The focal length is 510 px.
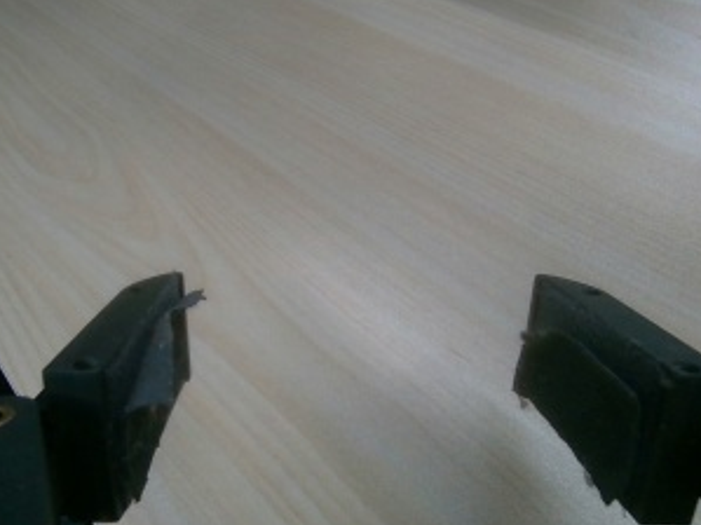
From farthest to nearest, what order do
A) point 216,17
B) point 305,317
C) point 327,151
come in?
point 216,17 → point 327,151 → point 305,317

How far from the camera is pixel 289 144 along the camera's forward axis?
0.617 ft

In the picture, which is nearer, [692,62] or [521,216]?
[521,216]

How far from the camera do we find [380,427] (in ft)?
0.425

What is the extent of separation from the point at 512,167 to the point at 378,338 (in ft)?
0.240

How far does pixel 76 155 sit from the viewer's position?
200mm

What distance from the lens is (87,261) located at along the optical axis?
0.169 metres

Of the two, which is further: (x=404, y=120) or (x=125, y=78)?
(x=125, y=78)

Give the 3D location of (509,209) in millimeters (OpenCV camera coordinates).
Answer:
(48, -16, 161)

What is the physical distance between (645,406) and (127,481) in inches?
2.78

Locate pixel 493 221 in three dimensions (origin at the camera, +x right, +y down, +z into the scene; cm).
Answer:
(4.3, -1.2, 15.9)

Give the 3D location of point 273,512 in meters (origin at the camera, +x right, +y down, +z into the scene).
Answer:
(-0.019, 0.061, 0.121)

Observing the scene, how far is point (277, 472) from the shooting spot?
12.6 centimetres

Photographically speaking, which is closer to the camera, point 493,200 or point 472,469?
point 472,469

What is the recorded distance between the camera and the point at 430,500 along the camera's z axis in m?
0.119

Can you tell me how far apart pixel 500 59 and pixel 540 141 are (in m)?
0.044

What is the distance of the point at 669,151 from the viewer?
0.543ft

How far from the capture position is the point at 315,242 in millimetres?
162

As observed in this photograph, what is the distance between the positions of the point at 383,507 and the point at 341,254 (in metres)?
0.073

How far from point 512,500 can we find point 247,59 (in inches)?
7.57

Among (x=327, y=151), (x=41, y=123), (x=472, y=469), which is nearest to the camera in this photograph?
(x=472, y=469)

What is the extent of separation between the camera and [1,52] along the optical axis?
0.251 meters

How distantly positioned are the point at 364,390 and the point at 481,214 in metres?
0.066
